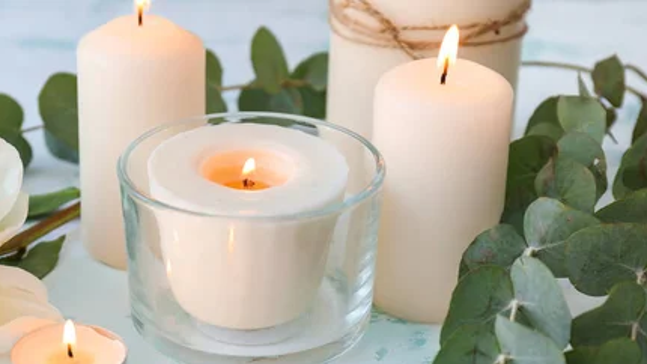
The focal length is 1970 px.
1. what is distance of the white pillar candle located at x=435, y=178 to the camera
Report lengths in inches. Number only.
26.6
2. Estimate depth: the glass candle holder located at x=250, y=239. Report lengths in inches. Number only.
25.4
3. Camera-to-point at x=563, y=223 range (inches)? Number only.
25.3
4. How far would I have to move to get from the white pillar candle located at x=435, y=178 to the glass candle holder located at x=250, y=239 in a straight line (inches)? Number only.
2.9
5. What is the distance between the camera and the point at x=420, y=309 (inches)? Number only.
27.6
